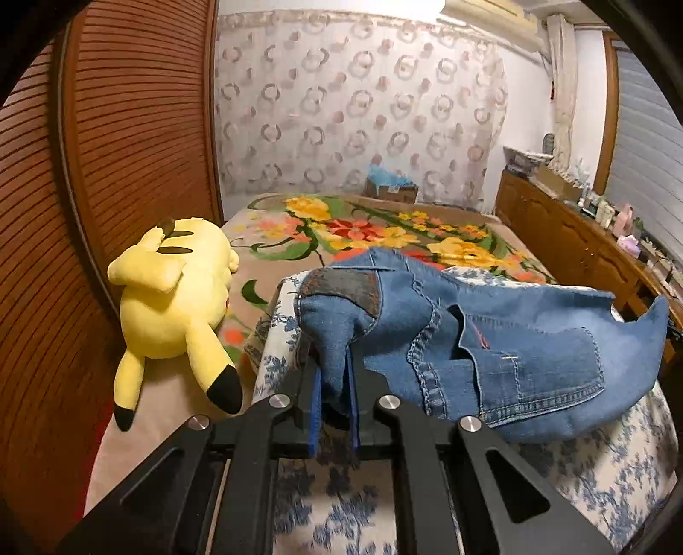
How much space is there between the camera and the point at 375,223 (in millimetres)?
1141

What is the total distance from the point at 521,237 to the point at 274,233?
1814mm

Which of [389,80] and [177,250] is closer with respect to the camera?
[177,250]

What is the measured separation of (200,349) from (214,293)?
5.49 inches

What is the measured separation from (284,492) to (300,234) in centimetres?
86.1

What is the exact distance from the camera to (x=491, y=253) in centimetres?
100.5

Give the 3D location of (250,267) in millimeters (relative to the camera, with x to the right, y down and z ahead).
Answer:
(-235, -56, 706)

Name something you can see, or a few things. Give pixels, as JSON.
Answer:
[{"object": "blue-flowered cushion", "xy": [597, 461]}, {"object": "jeans", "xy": [491, 341]}]

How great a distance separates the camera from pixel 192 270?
1.524ft

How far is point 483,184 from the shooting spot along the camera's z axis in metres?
1.844

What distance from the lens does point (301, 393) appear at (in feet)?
0.260

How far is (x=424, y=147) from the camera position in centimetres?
173.0

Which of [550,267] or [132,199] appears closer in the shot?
[132,199]

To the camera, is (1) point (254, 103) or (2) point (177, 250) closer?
(2) point (177, 250)

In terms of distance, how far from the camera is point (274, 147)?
1722 mm

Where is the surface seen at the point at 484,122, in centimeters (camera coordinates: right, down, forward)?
(116.9, -129.0, 152.6)

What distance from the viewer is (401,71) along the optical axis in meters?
1.379

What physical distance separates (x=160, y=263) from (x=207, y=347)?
0.163 meters
